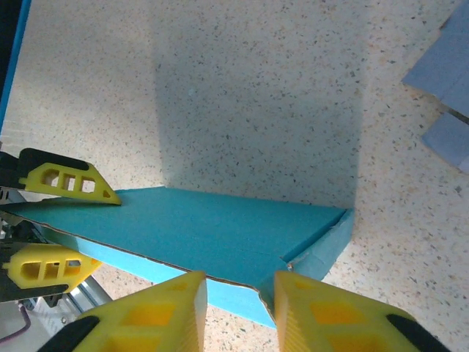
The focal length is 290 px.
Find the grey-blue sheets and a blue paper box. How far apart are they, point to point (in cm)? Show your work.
Grey-blue sheets: at (448, 92), depth ≈ 18.0 cm
Blue paper box: at (190, 227), depth ≈ 17.3 cm
Gap in the image plane ≈ 18.3 cm
Depth gap = 18.0 - 17.3 = 0.7 cm
Total distance = √(gap in the image plane² + depth gap²) = √(18.3² + 0.7²) = 18.3 cm
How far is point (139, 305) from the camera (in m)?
0.071
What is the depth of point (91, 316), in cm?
6.4
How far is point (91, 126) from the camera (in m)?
0.410
